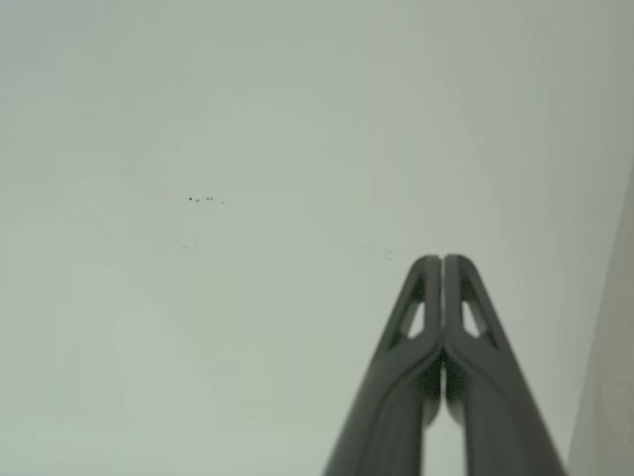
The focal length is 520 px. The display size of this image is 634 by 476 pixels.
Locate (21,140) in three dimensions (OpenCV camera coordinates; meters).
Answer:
(-0.313, -0.105, 0.632)

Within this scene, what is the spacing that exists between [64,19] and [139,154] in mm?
143

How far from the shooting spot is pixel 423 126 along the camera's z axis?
52.6cm

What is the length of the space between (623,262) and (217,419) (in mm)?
636

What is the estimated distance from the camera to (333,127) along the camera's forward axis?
54.9 cm

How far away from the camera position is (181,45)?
0.545m

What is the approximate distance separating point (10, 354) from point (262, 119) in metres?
0.508

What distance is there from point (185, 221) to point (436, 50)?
344 millimetres

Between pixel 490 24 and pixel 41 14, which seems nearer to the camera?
pixel 490 24

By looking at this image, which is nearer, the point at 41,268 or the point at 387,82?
the point at 387,82

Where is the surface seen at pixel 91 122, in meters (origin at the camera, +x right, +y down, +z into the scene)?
(-0.233, -0.122, 0.605)

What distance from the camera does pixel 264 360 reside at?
0.732 meters

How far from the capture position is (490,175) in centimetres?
53.4

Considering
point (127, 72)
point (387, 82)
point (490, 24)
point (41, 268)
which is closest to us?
point (490, 24)

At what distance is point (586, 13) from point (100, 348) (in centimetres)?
72.0

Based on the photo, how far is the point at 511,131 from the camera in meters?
0.506

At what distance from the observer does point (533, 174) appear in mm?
523

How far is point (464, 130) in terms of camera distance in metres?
0.518

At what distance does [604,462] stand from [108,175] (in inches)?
22.98

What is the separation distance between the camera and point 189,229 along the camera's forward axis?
2.121ft

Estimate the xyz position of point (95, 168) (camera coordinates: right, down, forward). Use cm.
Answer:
(-23.8, -7.7, 63.2)

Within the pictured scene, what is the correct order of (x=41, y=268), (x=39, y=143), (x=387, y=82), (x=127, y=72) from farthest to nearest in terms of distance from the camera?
(x=41, y=268), (x=39, y=143), (x=127, y=72), (x=387, y=82)
